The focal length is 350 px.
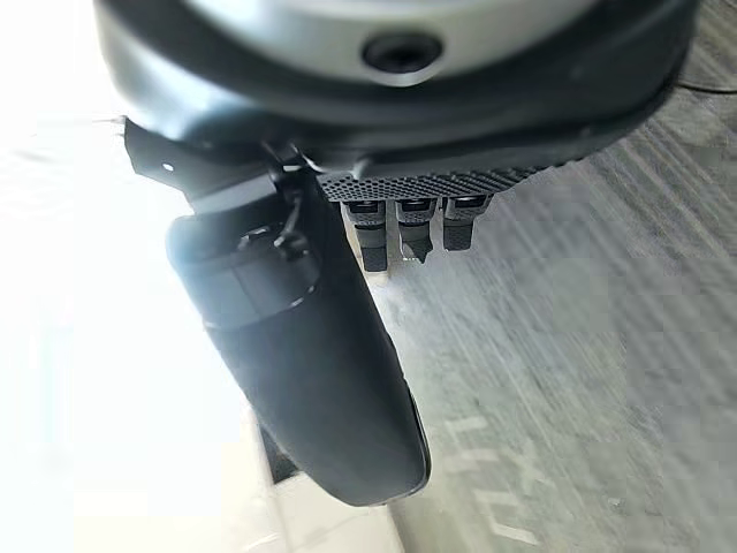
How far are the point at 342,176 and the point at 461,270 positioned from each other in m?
1.055

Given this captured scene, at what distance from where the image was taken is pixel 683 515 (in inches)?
26.97

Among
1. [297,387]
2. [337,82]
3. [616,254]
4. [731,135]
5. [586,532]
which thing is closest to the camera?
[337,82]

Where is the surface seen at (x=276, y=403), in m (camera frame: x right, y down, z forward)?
(-0.019, 0.024, 0.073)

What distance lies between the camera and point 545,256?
81.5cm

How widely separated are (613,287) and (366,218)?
0.734m

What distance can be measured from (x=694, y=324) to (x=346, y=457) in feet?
2.482

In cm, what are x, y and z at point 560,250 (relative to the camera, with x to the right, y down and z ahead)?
(42.6, -8.4, 77.7)

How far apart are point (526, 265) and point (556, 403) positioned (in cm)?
36.7

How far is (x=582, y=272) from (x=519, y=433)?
0.570 m

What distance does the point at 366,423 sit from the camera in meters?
0.078

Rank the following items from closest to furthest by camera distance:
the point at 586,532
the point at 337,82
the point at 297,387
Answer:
the point at 337,82 → the point at 297,387 → the point at 586,532

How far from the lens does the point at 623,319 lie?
69.4 cm

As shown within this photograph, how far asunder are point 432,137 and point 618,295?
31.61 inches

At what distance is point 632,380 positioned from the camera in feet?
2.328

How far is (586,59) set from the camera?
45mm

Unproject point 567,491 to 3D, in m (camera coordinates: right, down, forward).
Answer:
(0.539, 0.554, 0.947)

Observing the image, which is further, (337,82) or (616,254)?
(616,254)

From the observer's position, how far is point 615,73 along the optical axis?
4.7cm

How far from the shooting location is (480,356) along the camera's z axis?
112.4 cm

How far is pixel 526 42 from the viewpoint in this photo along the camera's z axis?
0.043 meters

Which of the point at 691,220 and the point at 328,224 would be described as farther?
the point at 691,220
